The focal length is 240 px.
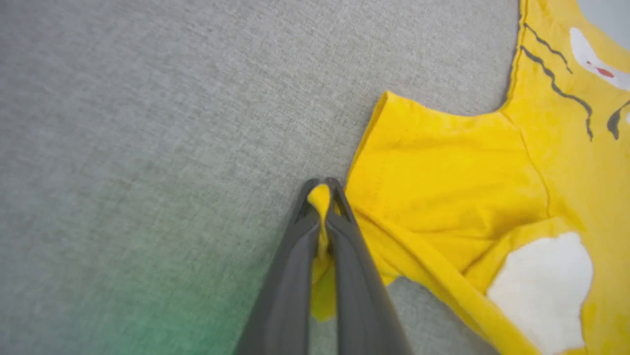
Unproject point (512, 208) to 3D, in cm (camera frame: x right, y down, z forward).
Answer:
(9.9, 2.0, 11.6)

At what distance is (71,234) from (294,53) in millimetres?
103

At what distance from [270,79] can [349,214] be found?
6.2 cm

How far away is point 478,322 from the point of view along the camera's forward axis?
0.094 m

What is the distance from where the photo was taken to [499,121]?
12.5 centimetres

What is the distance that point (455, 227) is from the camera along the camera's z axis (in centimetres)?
10.9

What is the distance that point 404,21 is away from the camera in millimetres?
122

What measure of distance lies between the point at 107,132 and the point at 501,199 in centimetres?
16.8

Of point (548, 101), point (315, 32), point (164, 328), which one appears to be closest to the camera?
point (164, 328)

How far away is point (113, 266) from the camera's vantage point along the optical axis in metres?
0.076

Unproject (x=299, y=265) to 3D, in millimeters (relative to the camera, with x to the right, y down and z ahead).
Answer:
(-4, 27, 67)

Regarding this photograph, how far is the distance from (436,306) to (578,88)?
184 mm

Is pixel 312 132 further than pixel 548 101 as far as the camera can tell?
No

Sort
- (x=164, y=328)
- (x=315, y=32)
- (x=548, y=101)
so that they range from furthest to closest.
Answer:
(x=548, y=101)
(x=315, y=32)
(x=164, y=328)

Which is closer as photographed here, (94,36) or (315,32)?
(94,36)

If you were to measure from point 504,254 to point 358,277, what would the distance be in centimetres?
9.3

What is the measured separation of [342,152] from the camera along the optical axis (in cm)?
10.2

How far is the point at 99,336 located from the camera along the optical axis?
7.3 centimetres

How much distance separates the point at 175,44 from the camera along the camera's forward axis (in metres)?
0.089

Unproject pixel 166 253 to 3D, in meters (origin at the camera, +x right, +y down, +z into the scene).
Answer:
(-0.051, 0.029, 0.081)

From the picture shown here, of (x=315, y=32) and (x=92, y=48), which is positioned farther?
(x=315, y=32)

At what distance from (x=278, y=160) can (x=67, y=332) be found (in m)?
0.088

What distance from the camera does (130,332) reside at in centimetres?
7.5
